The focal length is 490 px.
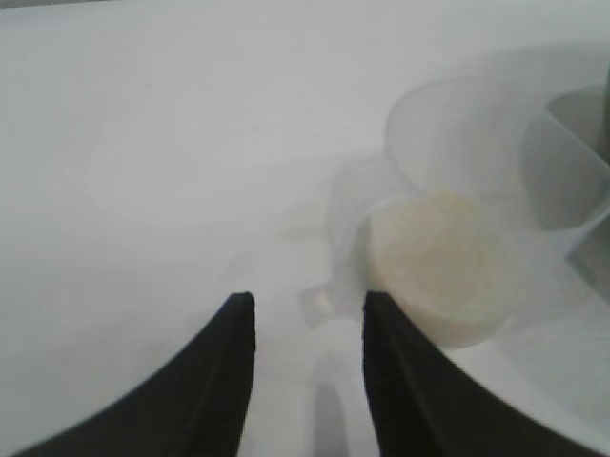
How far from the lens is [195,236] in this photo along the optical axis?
223 mm

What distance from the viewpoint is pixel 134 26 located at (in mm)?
345

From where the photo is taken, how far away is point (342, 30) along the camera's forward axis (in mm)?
358

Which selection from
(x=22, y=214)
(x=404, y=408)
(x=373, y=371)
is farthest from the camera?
(x=22, y=214)

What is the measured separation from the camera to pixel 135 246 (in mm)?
217

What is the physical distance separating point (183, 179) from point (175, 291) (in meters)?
0.067

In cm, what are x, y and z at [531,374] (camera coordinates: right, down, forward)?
(8.3, 6.0, 18.8)

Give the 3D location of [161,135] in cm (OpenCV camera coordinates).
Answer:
(-8.1, -4.4, 26.8)

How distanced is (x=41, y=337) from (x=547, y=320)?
199mm

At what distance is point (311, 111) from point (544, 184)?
0.134 metres

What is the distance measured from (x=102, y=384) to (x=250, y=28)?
0.870 ft

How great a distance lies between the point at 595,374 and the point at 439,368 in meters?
0.139

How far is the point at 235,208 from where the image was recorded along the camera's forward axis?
0.236 meters

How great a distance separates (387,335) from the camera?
9.7 cm

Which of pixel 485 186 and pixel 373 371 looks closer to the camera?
pixel 373 371

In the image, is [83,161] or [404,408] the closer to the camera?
[404,408]

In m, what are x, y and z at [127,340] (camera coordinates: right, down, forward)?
(-0.070, 0.047, 0.187)

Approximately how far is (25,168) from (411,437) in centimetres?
23.6

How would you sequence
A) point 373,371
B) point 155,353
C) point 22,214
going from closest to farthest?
point 373,371
point 155,353
point 22,214

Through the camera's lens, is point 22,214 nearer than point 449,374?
No

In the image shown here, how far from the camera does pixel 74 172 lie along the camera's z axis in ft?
0.803

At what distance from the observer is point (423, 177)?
0.849 feet

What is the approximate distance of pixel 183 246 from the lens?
0.219m
